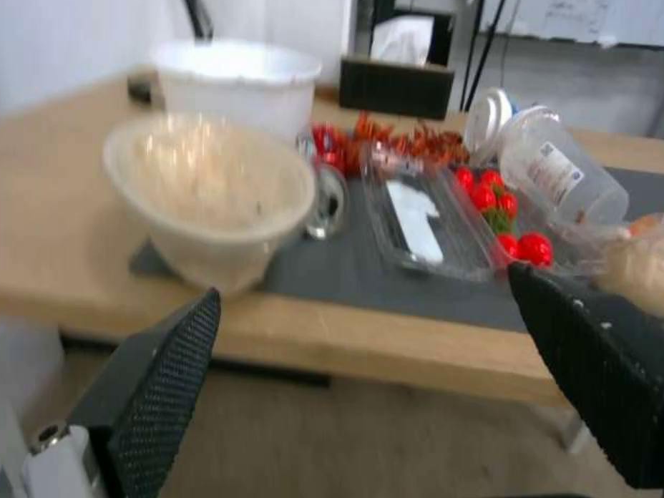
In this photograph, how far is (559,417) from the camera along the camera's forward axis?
1129 mm

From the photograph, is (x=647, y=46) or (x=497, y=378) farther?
(x=647, y=46)

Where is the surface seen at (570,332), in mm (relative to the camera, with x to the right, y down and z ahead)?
(58, 15, 84)

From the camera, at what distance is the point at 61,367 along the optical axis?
3.572 feet

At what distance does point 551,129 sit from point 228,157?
1.191 ft

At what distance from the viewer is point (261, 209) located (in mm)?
294

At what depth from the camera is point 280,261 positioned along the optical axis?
0.976 ft

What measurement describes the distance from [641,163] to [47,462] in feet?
2.599

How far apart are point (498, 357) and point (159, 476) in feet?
0.727

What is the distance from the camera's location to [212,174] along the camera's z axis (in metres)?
0.330

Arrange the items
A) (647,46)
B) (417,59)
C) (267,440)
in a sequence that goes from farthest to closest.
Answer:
1. (647,46)
2. (267,440)
3. (417,59)

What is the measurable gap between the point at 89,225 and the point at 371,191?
26.2 centimetres

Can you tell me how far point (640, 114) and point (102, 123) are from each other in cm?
347.9

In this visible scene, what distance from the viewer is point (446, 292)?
0.287 m

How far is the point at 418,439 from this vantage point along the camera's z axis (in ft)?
3.342

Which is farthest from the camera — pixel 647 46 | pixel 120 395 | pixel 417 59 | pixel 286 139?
pixel 647 46

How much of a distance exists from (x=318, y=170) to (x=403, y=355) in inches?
5.73

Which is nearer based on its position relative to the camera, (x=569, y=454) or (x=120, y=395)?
(x=120, y=395)

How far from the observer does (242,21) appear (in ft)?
2.428

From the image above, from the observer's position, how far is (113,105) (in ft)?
1.876

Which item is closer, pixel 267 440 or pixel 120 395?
pixel 120 395

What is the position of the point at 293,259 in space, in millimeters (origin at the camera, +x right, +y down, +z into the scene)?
(-33, 7, 303)

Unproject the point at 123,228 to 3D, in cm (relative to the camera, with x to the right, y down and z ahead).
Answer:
(-18.9, -1.4, 31.5)
